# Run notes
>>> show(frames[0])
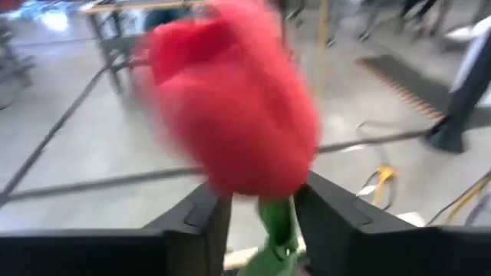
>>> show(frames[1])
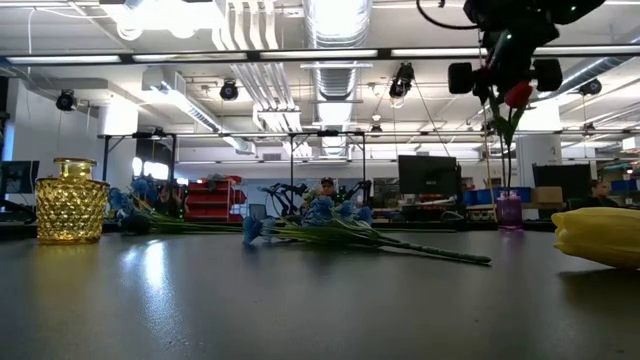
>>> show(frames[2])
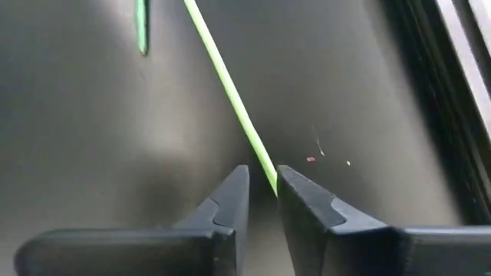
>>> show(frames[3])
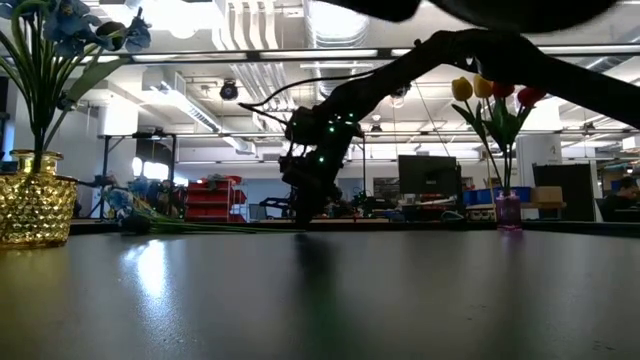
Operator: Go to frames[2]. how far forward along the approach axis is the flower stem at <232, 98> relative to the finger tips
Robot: Roughly 0.021 metres.
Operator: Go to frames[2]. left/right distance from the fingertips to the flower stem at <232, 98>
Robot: About 0.016 metres left.
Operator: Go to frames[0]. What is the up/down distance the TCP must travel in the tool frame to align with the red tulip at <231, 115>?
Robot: I'd say 0.038 metres up.
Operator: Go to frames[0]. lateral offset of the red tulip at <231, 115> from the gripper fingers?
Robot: Approximately 0.014 metres left.
